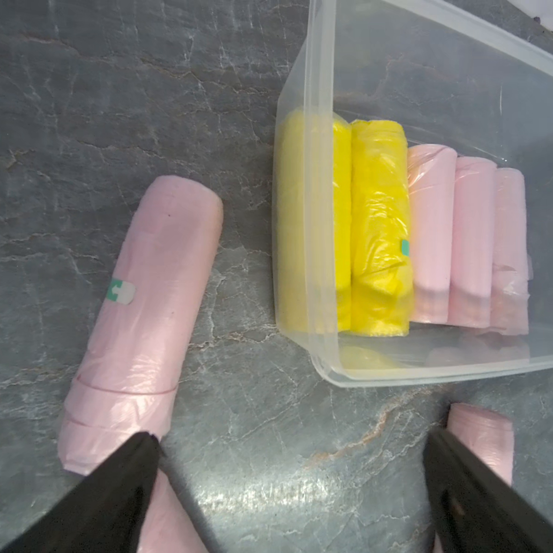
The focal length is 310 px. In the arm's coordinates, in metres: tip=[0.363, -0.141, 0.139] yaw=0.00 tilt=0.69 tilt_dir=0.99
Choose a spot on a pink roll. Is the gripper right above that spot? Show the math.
Pink roll: pixel (431, 158)
Going straight down, the gripper lands at: (207, 369)
Error right in the picture ≈ 0.153 m
Error up in the picture ≈ 0.142 m
Picture right, in the arm's axes = (cos(yaw), sin(yaw)) = (cos(0.00), sin(0.00)) = (1.000, 0.000)
Picture up, in the arm's axes = (-sin(yaw), cos(yaw)) = (0.000, 1.000)
Move = error right * picture right + error up * picture up = 0.153 * (1.000, 0.000) + 0.142 * (0.000, 1.000) = (0.153, 0.142) m
New position = tip + move = (0.363, -0.141) + (0.153, 0.142) = (0.516, 0.001) m
Distance to move = sqrt(0.153^2 + 0.142^2) = 0.209 m
Lined up (within 0.02 m)? 0.209 >= 0.02, so no
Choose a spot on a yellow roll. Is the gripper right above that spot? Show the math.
Yellow roll: pixel (381, 212)
Going straight down, the gripper lands at: (207, 369)
Error right in the picture ≈ 0.103 m
Error up in the picture ≈ 0.098 m
Picture right, in the arm's axes = (cos(yaw), sin(yaw)) = (cos(0.00), sin(0.00)) = (1.000, 0.000)
Picture up, in the arm's axes = (-sin(yaw), cos(yaw)) = (0.000, 1.000)
Move = error right * picture right + error up * picture up = 0.103 * (1.000, 0.000) + 0.098 * (0.000, 1.000) = (0.103, 0.098) m
New position = tip + move = (0.363, -0.141) + (0.103, 0.098) = (0.466, -0.043) m
Distance to move = sqrt(0.103^2 + 0.098^2) = 0.142 m
Lined up (within 0.02 m)? 0.142 >= 0.02, so no
